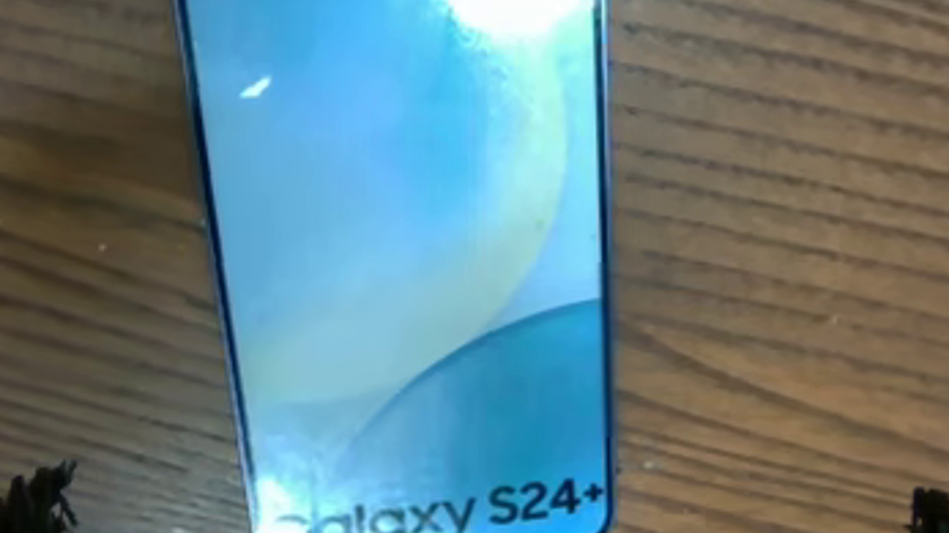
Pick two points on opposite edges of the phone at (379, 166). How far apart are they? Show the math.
Actual span ≈ 7.5 cm
Edge pixels: (200, 174), (607, 156)
Span in pixels = √((607 − 200)² + (174 − 156)²) = 407 px
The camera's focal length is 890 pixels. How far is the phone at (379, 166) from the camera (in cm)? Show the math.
Depth = focal length × actual span ÷ span in pixels = 890 × 7.5 ÷ 407 = 16.4 cm
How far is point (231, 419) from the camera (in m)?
0.18
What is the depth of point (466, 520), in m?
0.18
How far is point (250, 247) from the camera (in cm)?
16.3
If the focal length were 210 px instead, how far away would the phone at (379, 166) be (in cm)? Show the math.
Depth = focal length × actual span ÷ span in pixels = 210 × 7.5 ÷ 407 = 3.9 cm
